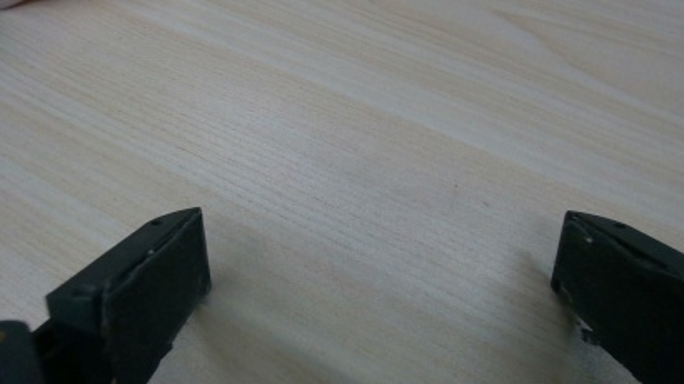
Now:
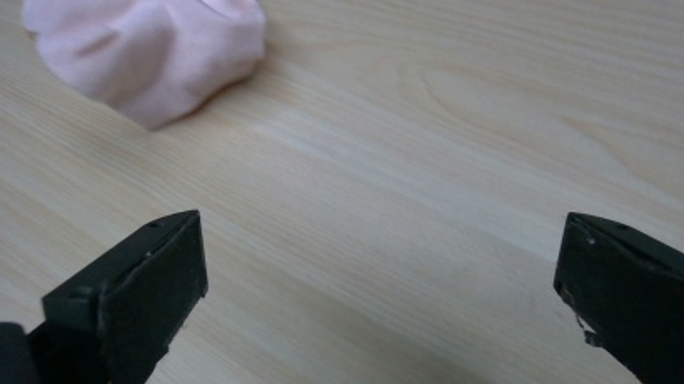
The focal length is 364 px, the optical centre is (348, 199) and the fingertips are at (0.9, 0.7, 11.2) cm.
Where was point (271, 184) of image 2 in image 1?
[148, 69]
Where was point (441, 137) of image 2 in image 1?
[359, 24]
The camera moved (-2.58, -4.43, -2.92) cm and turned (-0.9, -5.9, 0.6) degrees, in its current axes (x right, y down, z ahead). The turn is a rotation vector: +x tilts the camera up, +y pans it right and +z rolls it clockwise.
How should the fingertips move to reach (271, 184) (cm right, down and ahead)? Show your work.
Same point in image 1: (148, 69)
Lens distortion: small
Corrected for the turn = (148, 69) rotated by (0.9, 5.9, -0.6) degrees = (192, 71)
Disparity in y = 71 - 184 = -113 px
Pixels from centre = 71 - 199 = -128 px
Depth = (focal length · move down - pixels from centre · move ahead) / disparity = (364 · (-4.43) - (-128) · (-2.92)) / (-113) = (-1612.52 - 373.76) / (-113) = -1986.28 / (-113) = 17.6 cm
Right of the camera = (x - centre x) · depth / focal length = (271 - 348) · 17.6 / 364 = -3.7 cm
Down from the camera = (y - centre y) · depth / focal length = (184 - 199) · 17.6 / 364 = -0.7 cm
From the fingertips = (right, down, depth) - fingertips = (-3.7, -0.7, 17.6) - (0.9, 0.7, 11.2) = (-4.6, -1.4, 6.4) cm
If I closed now, would that point be between the fingertips? no
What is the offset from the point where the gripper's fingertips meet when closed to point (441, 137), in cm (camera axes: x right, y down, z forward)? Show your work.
Same point in image 1: (359, 24)
Lens distortion: small
Corrected for the turn = (359, 24) rotated by (0.9, 5.9, -0.6) degrees = (395, 15)
Disparity in y = 15 - 137 = -122 px
Pixels from centre = 15 - 199 = -184 px
Depth = (focal length · move down - pixels from centre · move ahead) / disparity = (364 · (-4.43) - (-184) · (-2.92)) / (-122) = (-1612.52 - 537.28) / (-122) = -2149.8 / (-122) = 17.6 cm
Right of the camera = (x - centre x) · depth / focal length = (441 - 348) · 17.6 / 364 = 4.5 cm
Down from the camera = (y - centre y) · depth / focal length = (137 - 199) · 17.6 / 364 = -3.0 cm
From the fingertips = (right, down, depth) - fingertips = (4.5, -3.0, 17.6) - (0.9, 0.7, 11.2) = (3.6, -3.7, 6.4) cm
If I closed now, would that point be between the fingertips? no
